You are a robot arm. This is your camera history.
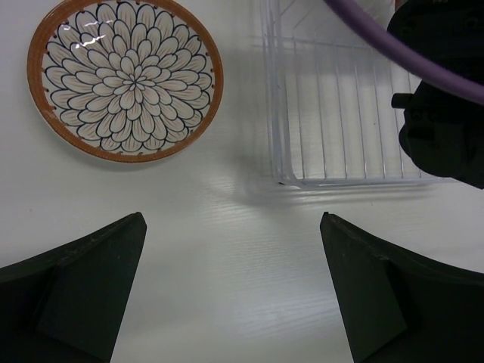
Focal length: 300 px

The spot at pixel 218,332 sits 33.6 cm from the camera.
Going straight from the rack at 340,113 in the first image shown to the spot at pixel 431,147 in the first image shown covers 24.5 cm.
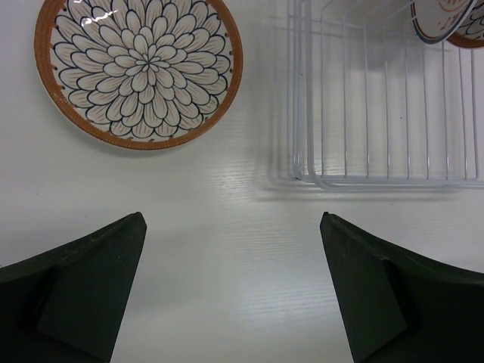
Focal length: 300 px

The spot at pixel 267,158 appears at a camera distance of 35.7 cm.
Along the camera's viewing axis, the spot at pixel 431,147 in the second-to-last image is 18.6 cm out.
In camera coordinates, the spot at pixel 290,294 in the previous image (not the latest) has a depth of 36.2 cm.
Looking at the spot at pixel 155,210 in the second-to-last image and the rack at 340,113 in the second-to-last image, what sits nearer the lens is the spot at pixel 155,210 in the second-to-last image.
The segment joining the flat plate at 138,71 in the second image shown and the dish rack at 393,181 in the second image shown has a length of 34.1 cm.
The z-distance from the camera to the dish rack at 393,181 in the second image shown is 38.8 cm.
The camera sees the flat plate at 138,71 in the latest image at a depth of 32.4 cm.
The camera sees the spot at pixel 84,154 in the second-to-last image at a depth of 32.7 cm.
